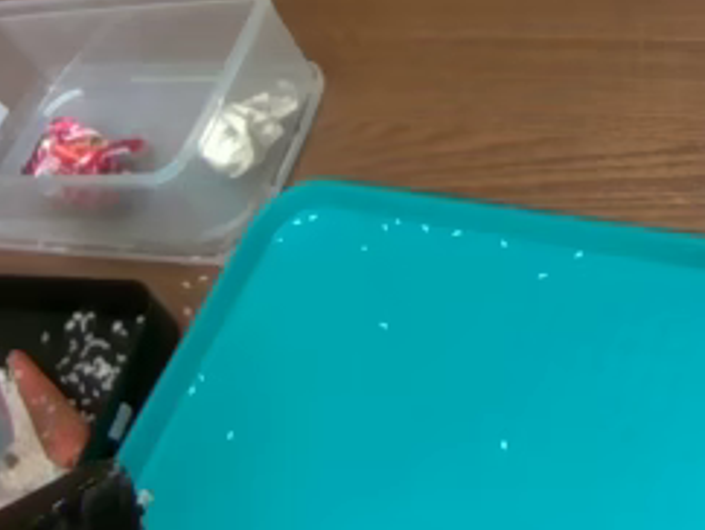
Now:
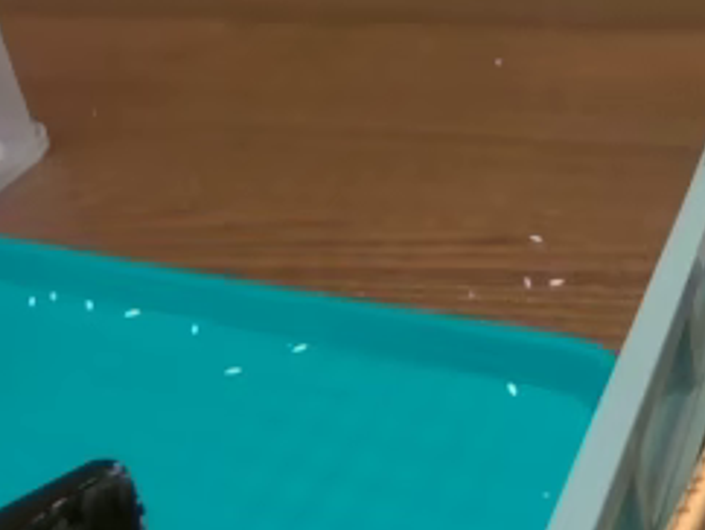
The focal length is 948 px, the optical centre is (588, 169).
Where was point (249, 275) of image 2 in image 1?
[521, 192]
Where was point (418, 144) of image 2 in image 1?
[603, 54]
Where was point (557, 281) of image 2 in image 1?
out of view
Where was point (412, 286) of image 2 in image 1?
[636, 195]
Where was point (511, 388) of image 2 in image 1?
out of view
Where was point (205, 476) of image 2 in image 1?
[553, 350]
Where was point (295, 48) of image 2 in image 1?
out of view
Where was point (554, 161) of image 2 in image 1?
out of view
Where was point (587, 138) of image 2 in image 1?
out of view
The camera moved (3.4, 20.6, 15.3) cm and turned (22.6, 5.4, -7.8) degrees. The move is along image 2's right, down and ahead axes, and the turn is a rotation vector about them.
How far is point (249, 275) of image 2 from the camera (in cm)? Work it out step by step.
Same point in image 1: (521, 192)
Lens distortion: small
Corrected for the turn = (521, 192) rotated by (-22.6, -5.4, 7.8) degrees = (389, 575)
Parallax in y = 575 - 275 = 300 px
Pixels from centre = 575 - 169 = 406 px
Depth = (focal length * move down - pixels from centre * move ahead) / parallax = (948 * 20.6 - 406 * 15.3) / 300 = (19528.8 - 6211.8) / 300 = 13317 / 300 = 44.4 cm
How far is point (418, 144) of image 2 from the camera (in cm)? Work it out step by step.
Same point in image 1: (603, 54)
Lens distortion: small
Corrected for the turn = (603, 54) rotated by (-22.6, -5.4, 7.8) degrees = (501, 431)
Parallax in y = 431 - 144 = 287 px
Pixels from centre = 431 - 169 = 262 px
Depth = (focal length * move down - pixels from centre * move ahead) / parallax = (948 * 20.6 - 262 * 15.3) / 287 = (19528.8 - 4008.6) / 287 = 15520.2 / 287 = 54.1 cm
